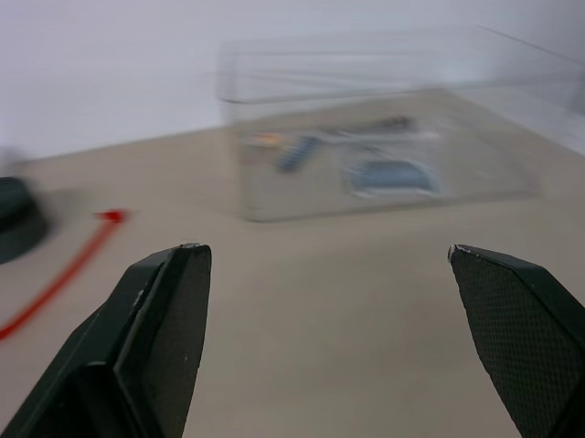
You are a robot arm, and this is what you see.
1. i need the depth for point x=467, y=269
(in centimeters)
Close to 9.4 cm.
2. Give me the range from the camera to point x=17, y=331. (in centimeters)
Approximately 25.2 cm.
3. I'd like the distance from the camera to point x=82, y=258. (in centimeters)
Somewhere near 31.0 cm.
